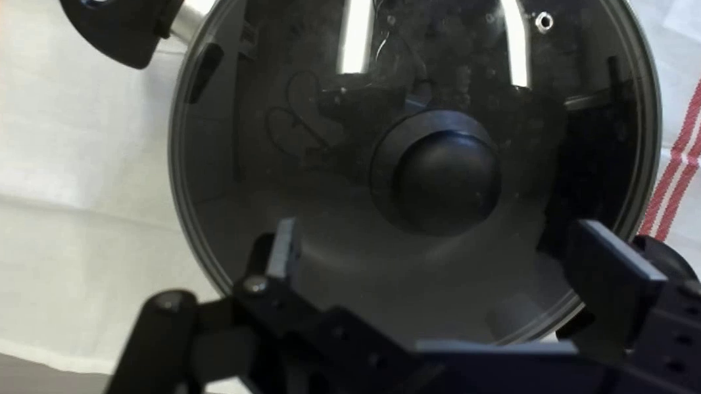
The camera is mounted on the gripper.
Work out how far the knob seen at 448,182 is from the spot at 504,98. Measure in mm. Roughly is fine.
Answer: 57 mm
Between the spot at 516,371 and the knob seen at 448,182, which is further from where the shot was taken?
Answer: the knob seen at 448,182
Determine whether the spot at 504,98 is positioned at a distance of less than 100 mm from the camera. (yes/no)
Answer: no
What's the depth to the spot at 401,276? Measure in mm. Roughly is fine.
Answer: 257 mm
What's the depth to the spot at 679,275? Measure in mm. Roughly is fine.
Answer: 277 mm
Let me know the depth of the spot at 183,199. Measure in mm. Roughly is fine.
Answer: 246 mm
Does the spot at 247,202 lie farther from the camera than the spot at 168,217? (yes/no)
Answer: no
